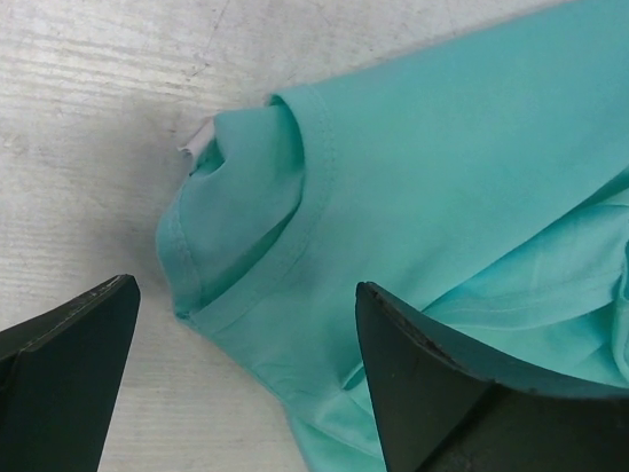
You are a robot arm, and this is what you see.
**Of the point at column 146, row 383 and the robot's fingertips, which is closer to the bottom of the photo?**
The point at column 146, row 383

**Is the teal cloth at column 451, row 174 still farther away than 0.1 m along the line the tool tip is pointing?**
No

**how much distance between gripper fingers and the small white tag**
Around 0.071 m

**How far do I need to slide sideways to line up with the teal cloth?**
Right 0.090 m

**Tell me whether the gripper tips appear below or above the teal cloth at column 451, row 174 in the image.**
Below

